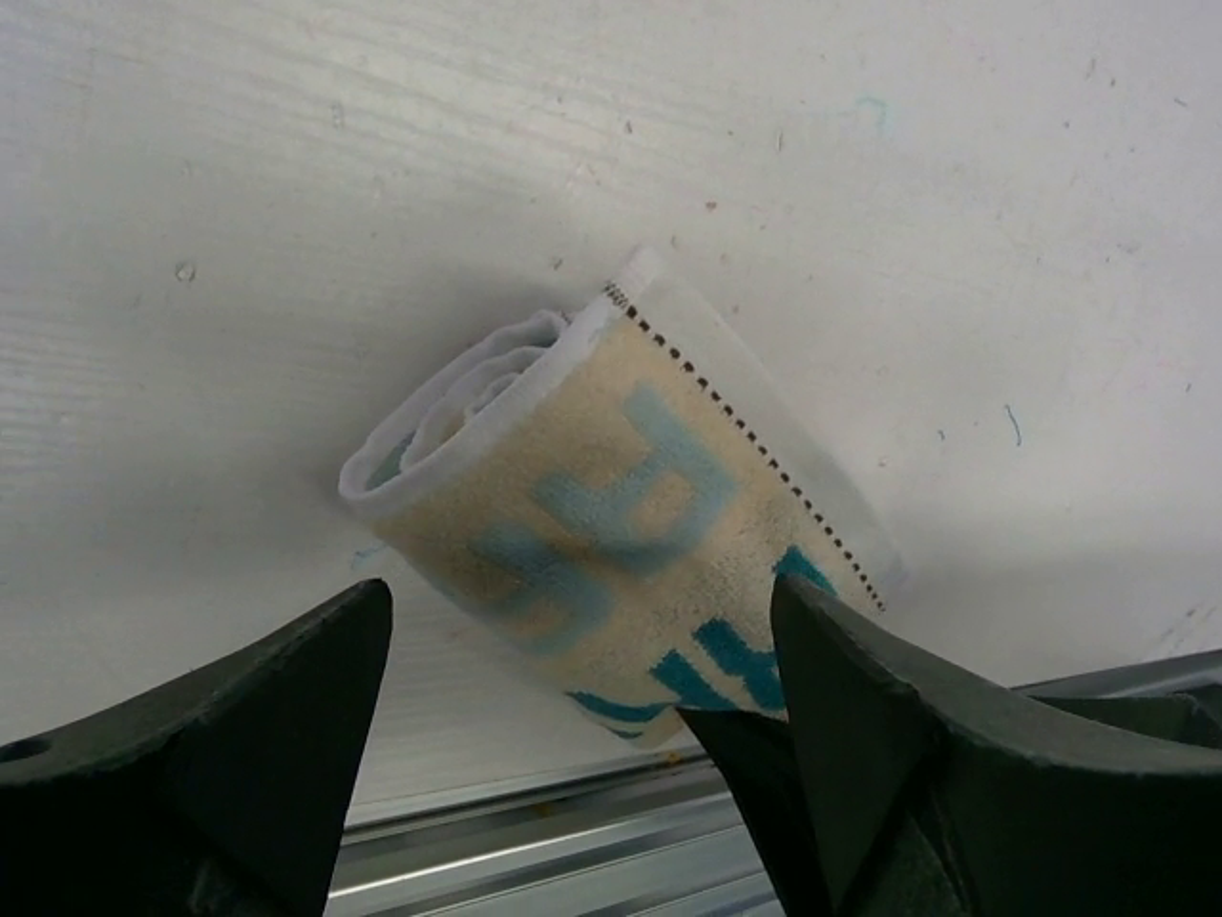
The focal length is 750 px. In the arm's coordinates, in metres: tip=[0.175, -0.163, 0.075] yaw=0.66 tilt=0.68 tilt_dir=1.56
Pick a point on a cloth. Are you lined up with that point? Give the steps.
Cloth: pixel (604, 482)
Spot straight below the gripper: (552, 556)
Offset right in the image ≈ 0.011 m
Offset up in the image ≈ 0.017 m
Image right, in the arm's axes = (cos(yaw), sin(yaw)) = (cos(0.66), sin(0.66)) = (0.790, 0.613)
Image up, in the arm's axes = (-sin(yaw), cos(yaw)) = (-0.613, 0.790)
Move = offset right × image right + offset up × image up = 0.011 × (0.790, 0.613) + 0.017 × (-0.613, 0.790) = (-0.002, 0.020) m
Target = tip + move = (0.175, -0.163) + (-0.002, 0.020) = (0.173, -0.143) m
Length of the move = √((-0.002)² + 0.020²) = 0.02010 m
Lined up (within 0.02 m)? 0.02010 ≥ 0.02, so no
